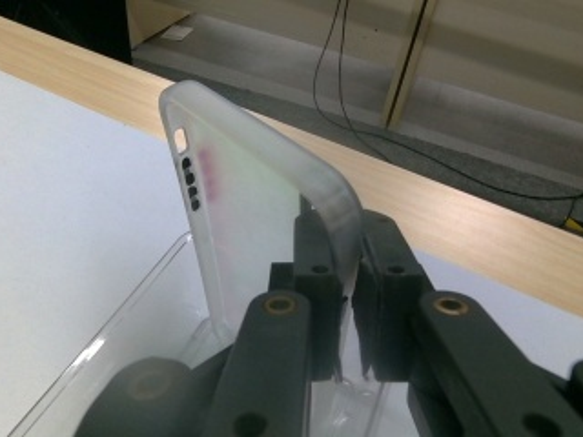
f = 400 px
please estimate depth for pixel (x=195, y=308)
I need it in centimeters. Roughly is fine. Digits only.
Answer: 23
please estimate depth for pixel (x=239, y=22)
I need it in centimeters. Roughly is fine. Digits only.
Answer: 141
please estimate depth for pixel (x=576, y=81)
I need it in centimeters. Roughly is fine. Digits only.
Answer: 112
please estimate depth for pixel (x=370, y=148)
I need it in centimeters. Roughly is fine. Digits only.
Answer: 148
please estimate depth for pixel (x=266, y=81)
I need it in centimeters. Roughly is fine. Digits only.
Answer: 170
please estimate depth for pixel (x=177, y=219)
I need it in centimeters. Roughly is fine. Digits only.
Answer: 27
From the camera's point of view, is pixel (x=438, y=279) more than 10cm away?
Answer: yes
